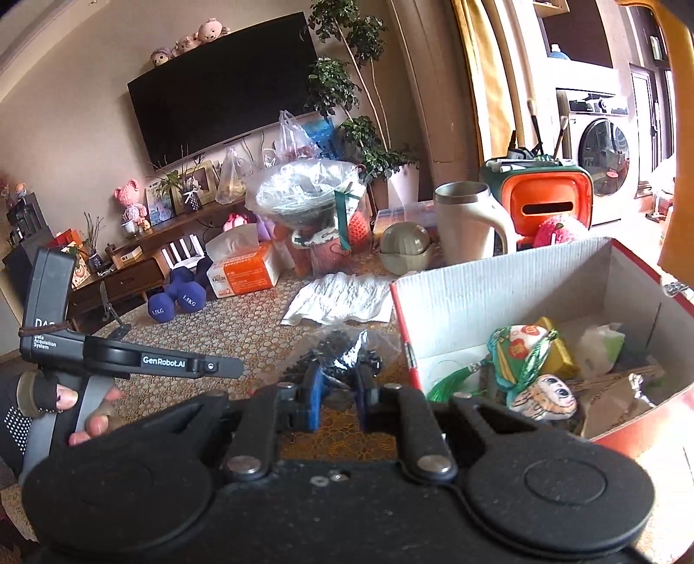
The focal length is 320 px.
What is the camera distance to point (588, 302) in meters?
0.315

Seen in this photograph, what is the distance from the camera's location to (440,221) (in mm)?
458

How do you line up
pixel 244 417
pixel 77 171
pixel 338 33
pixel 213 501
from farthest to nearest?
pixel 77 171 → pixel 338 33 → pixel 244 417 → pixel 213 501

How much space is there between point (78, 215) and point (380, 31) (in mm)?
2493

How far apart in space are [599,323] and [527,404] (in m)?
0.191

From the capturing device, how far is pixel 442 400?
0.968 feet

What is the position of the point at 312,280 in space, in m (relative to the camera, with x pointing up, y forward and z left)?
(0.030, 0.608, 0.053)

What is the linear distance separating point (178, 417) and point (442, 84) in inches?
70.32

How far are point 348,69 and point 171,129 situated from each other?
1.127m

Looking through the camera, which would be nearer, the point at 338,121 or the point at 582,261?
the point at 582,261

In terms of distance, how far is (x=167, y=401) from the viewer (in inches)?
15.92

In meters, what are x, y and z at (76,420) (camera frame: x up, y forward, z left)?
(-0.089, 0.161, 0.190)

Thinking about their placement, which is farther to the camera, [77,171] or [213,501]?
[77,171]

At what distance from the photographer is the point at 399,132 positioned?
169.0cm

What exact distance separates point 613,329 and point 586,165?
1.717 metres

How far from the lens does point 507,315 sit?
0.330 meters

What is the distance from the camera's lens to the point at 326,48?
1.442 m

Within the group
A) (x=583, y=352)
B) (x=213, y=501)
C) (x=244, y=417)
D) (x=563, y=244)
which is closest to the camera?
(x=213, y=501)

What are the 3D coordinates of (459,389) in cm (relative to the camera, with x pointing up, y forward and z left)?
(-9.4, 30.1, -12.0)

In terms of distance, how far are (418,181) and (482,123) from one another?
57.9 centimetres

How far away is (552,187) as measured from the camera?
423 millimetres

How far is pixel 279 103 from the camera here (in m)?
1.607

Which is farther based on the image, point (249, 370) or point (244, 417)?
point (249, 370)
